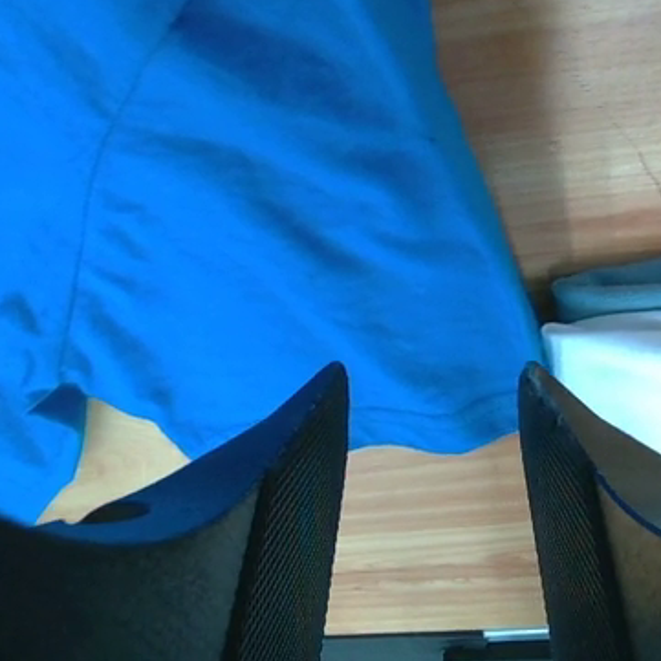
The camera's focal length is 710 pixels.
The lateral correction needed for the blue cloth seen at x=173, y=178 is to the left.
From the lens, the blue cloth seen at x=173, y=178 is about 184 mm away.
